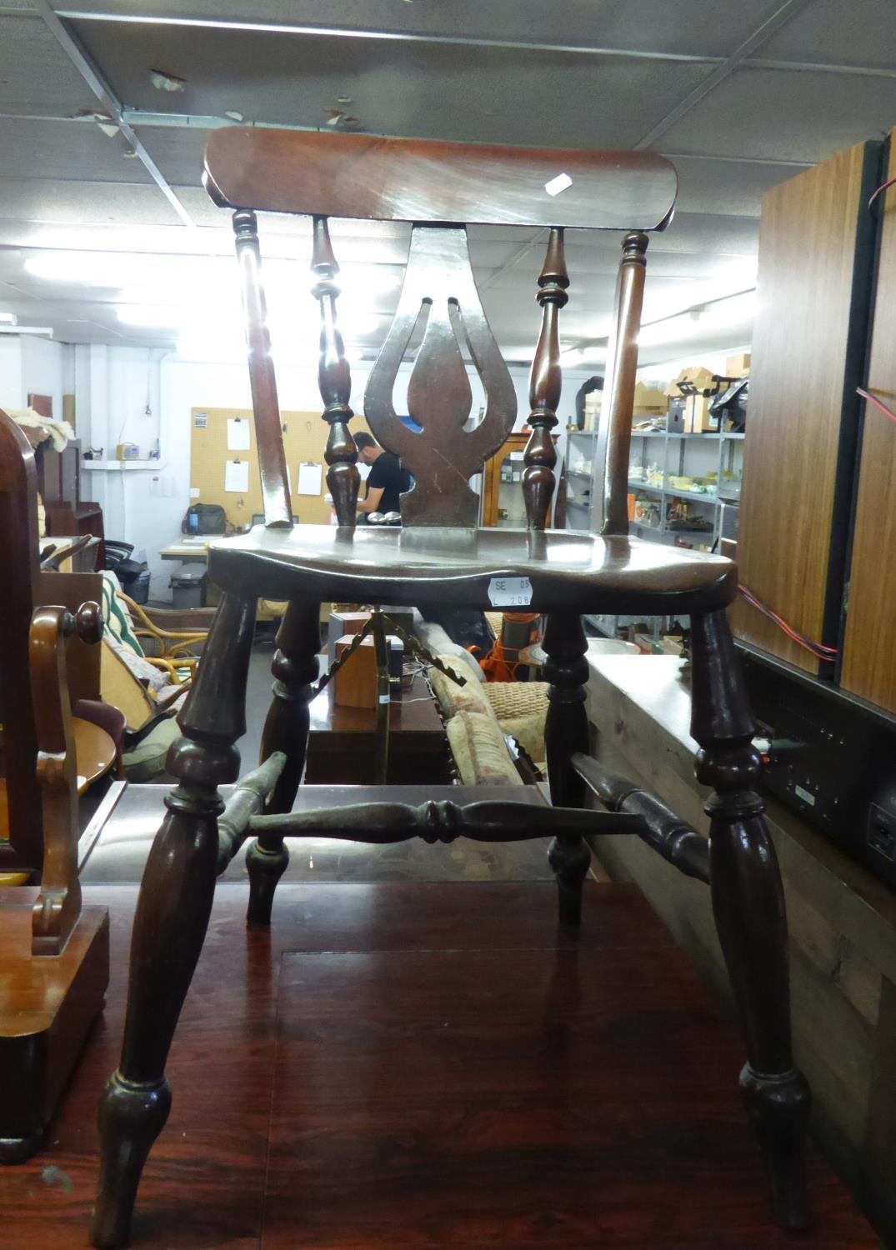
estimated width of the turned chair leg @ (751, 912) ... 48 mm
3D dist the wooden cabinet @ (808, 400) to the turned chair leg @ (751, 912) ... 495 mm
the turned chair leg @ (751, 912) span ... 455 mm
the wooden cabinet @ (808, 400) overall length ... 461 mm
